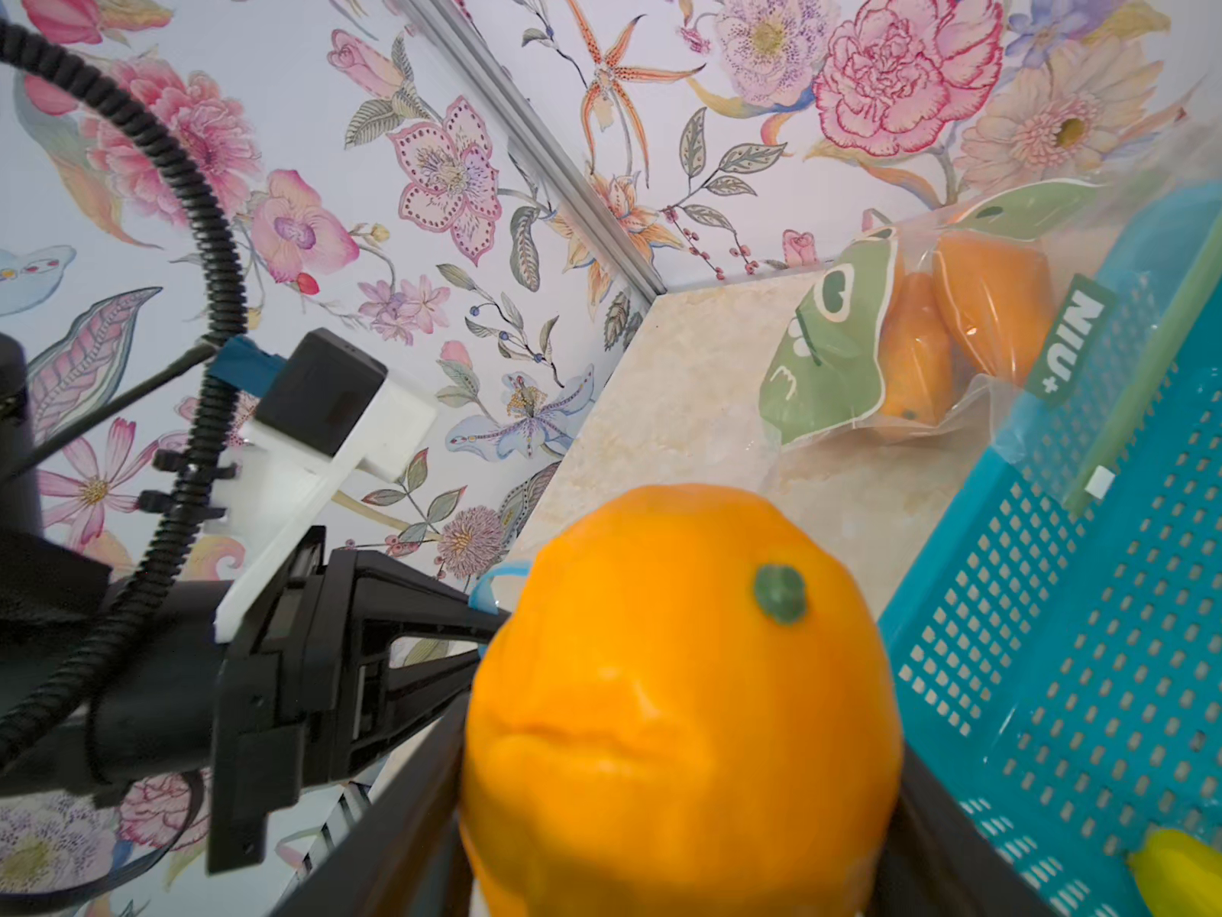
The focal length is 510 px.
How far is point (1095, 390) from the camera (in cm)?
24.9
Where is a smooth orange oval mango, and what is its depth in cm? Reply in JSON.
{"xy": [677, 715], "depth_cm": 6.1}
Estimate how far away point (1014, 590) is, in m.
0.277
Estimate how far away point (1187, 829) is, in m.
0.227
